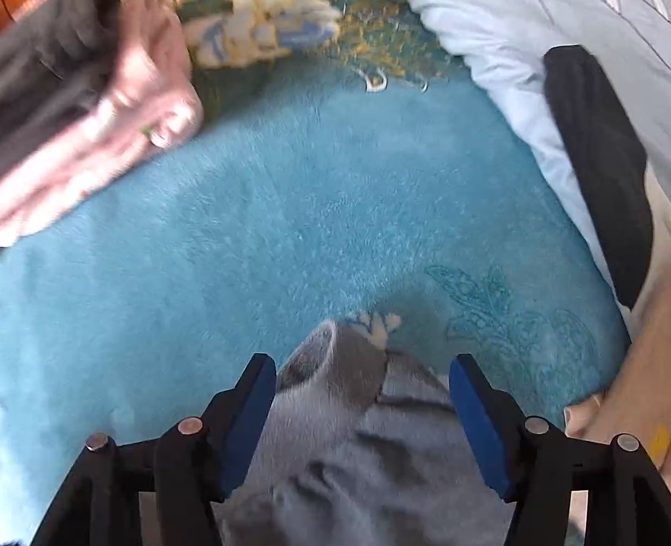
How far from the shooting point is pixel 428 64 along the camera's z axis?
32.4 centimetres

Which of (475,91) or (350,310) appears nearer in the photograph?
(350,310)

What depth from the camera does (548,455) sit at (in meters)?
0.058

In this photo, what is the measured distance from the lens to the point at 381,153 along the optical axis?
27.0cm

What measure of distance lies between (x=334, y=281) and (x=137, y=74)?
8.08 inches

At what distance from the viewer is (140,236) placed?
22.3 centimetres

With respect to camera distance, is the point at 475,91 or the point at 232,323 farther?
the point at 475,91

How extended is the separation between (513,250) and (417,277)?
0.306ft

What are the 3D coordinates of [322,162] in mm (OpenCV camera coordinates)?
(-12, -89, 260)

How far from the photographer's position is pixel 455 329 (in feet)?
0.740

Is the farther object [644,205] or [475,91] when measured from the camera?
[475,91]

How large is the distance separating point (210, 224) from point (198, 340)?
84mm

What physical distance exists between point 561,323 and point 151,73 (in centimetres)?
36.8

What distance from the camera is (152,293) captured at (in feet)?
0.693

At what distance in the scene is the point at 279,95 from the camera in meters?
0.283

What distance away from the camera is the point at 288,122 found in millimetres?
272

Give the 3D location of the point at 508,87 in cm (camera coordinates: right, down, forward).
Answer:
(17.6, -19.4, 27.7)

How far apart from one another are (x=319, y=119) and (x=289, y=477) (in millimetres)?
277

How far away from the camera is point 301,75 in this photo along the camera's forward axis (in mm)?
295

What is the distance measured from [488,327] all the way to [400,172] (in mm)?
142

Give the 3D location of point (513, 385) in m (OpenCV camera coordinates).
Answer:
(0.130, 0.084, 0.214)
